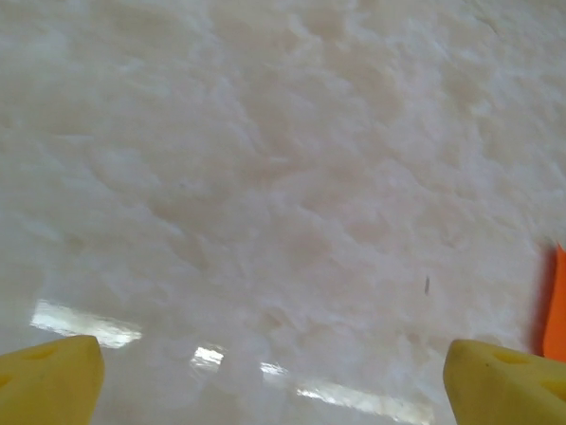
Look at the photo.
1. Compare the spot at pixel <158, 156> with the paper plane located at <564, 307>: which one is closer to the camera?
spot at pixel <158, 156>
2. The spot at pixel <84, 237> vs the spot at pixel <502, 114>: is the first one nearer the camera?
yes
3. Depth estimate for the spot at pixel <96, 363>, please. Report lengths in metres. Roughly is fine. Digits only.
0.09
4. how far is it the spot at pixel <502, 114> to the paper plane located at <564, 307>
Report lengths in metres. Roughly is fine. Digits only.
0.17
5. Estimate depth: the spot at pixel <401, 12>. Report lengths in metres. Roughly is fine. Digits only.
0.34
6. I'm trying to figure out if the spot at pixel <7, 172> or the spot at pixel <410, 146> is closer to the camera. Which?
spot at pixel <7, 172>
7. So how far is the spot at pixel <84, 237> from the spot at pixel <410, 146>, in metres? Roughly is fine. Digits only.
0.24
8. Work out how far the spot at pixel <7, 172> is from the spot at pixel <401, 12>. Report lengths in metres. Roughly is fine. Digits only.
0.33
